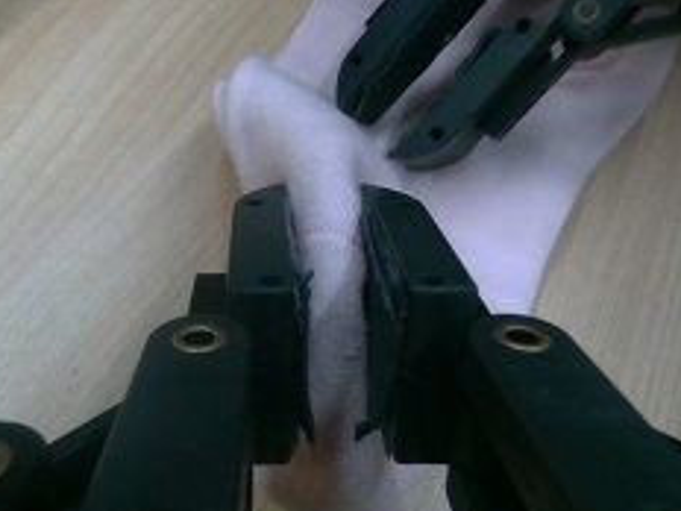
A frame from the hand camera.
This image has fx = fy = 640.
Prompt: Give the depth of the sock at (318, 148) relative to the camera. (in mm)
Response: 108

Prompt: Say which is more distant from the camera: the spot at (644, 113) or the spot at (121, 380).
Response: spot at (644, 113)

Prompt: depth of the spot at (512, 207)
(in mm)
Response: 161

Prompt: Please tell me whether the spot at (245, 301) or the spot at (92, 27) is farther from the camera.
Response: spot at (92, 27)

Prompt: Estimate the camera's range to the spot at (306, 474). (in mm)
Response: 93

Prompt: How far off is the spot at (377, 400) from whoever took this picture? (in mm)
Response: 87

